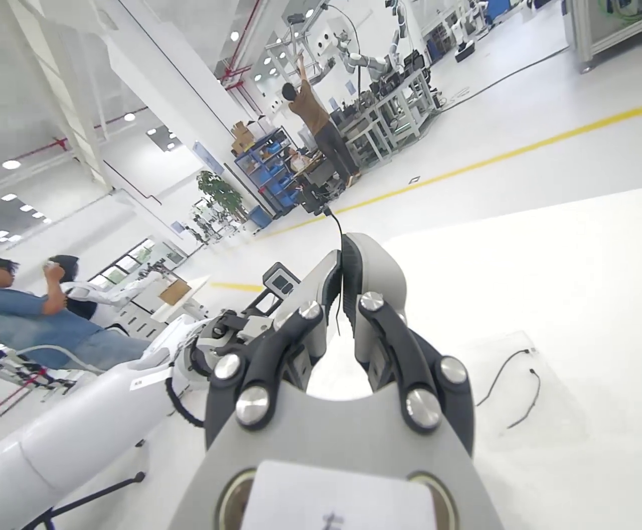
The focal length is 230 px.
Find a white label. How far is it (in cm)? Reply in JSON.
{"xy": [291, 496], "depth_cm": 4.6}
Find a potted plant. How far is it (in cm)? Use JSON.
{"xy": [210, 182], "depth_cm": 514.4}
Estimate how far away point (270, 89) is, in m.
5.833
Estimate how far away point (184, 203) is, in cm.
589.4
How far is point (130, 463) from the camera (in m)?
1.757
